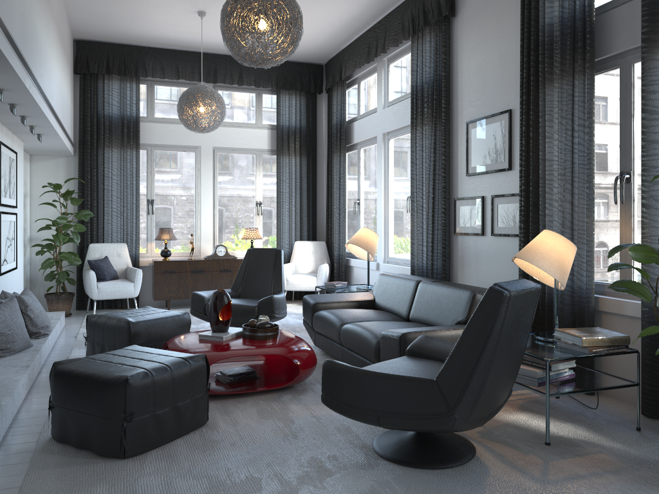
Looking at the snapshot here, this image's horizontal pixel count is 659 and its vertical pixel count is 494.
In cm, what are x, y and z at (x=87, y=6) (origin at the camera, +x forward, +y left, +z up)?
(591, 251, 225)

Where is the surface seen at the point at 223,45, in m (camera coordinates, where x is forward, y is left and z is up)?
(7.21, 1.34, 2.25)

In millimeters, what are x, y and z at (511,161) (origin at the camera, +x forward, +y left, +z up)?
(4346, -1385, 476)

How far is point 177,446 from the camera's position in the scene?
8.88 ft

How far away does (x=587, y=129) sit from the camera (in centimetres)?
349

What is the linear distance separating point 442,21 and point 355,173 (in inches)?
103

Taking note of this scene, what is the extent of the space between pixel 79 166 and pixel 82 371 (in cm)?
485

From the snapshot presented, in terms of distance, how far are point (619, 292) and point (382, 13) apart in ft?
12.9

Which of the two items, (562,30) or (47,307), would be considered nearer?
(562,30)

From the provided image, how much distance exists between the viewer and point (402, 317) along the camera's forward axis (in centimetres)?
440

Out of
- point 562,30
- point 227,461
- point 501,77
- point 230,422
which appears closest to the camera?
point 227,461

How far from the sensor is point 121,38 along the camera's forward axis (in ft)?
22.7

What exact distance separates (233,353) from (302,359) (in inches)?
16.9

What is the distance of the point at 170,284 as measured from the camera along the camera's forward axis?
6939mm

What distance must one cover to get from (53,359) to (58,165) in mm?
3277

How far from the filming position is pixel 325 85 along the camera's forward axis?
26.8 ft

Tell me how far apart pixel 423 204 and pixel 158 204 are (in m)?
3.67

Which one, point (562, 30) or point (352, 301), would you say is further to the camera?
point (352, 301)

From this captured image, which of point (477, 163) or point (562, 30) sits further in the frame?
point (477, 163)

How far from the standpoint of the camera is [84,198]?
6.98 metres

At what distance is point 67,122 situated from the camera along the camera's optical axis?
6134 millimetres

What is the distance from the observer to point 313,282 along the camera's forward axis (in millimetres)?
7182

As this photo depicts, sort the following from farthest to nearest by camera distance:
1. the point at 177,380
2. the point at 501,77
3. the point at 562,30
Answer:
the point at 501,77, the point at 562,30, the point at 177,380
